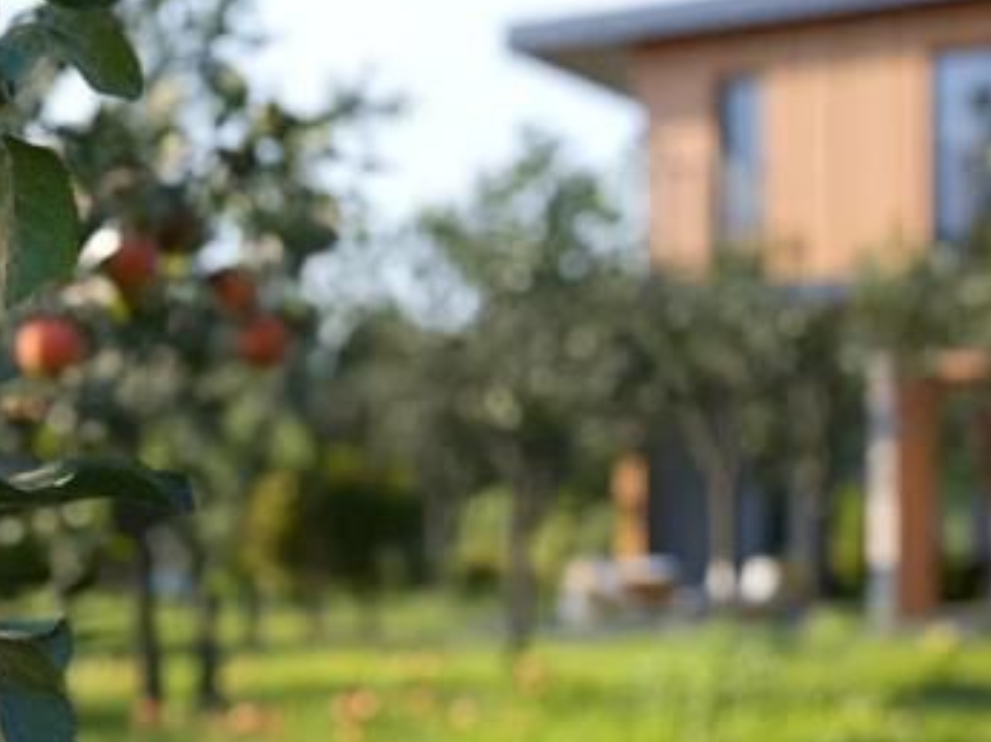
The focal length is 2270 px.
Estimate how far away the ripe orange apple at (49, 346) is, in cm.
383.6
